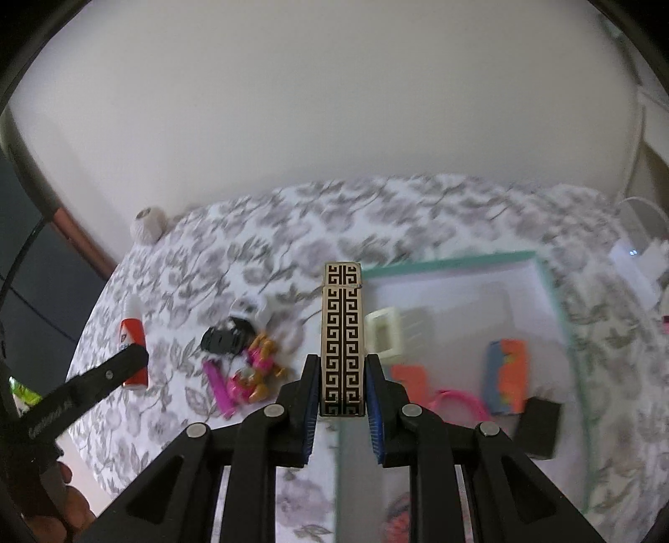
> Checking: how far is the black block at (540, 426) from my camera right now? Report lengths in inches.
Roughly 5.6 inches.
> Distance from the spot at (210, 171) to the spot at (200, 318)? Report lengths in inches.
Roughly 15.1 inches.
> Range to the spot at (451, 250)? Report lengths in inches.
Roughly 11.8 inches.
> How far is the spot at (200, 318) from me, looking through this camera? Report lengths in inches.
Roughly 13.8 inches.
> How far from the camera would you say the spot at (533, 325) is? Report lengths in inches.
Roughly 8.6 inches.
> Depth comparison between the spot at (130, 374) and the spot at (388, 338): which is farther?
The spot at (388, 338).
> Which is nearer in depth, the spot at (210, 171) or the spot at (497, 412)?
The spot at (497, 412).
